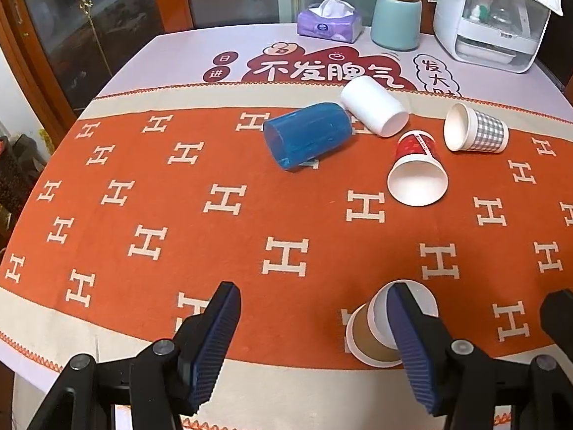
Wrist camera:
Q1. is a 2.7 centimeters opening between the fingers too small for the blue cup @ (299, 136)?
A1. Yes.

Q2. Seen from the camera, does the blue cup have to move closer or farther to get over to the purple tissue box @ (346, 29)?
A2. Farther.

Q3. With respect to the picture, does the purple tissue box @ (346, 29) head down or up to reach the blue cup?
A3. Down.

